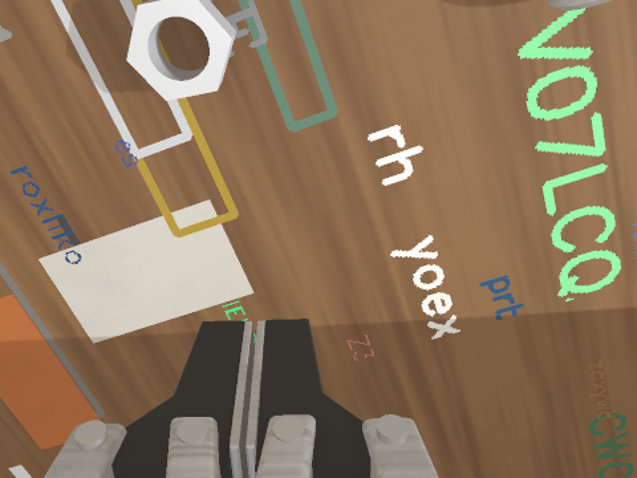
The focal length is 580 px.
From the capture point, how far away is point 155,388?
228 mm

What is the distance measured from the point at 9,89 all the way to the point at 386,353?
15.7 centimetres

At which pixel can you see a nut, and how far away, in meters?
[154,59], 0.160 meters

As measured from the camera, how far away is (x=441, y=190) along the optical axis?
0.19 metres

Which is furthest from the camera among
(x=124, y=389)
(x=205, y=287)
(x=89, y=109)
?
(x=124, y=389)

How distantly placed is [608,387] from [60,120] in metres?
0.22

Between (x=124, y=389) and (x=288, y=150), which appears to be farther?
(x=124, y=389)

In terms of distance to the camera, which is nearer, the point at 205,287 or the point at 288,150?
the point at 288,150

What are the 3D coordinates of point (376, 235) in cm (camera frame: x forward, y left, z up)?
(20.0, -2.0, 0.1)

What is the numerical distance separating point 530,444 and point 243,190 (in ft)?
0.53

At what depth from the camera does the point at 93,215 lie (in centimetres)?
19.2

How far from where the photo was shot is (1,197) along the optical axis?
188mm

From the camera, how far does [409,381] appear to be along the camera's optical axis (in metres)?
0.23

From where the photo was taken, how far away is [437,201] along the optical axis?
19.4 cm

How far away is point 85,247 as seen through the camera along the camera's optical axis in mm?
198

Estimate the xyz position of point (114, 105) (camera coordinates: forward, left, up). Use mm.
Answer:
(176, 62, 41)

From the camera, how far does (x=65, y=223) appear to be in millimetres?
193
